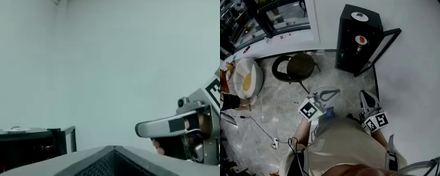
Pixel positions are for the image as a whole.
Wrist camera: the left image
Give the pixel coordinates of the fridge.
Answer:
[25, 153]

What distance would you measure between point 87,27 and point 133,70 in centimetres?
65.0

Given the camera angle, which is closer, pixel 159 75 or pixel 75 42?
pixel 159 75

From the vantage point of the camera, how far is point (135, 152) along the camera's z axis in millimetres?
92

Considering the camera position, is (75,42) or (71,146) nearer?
(71,146)

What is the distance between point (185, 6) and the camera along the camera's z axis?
84.5cm

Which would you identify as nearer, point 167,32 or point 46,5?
point 167,32

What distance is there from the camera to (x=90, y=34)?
3.535 feet

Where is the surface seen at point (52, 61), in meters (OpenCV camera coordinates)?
(-0.604, -0.286, 1.160)

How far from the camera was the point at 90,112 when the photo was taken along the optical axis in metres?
0.942

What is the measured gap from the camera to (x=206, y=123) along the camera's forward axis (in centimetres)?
17.5

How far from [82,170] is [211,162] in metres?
0.237

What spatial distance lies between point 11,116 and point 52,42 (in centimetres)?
87.5

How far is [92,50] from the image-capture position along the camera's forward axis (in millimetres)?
1039

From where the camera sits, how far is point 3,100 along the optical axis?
0.686m

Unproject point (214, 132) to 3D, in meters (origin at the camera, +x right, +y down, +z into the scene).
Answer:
(0.181, 0.076, 0.158)

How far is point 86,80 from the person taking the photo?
1.004m

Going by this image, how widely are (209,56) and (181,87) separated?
0.338 metres
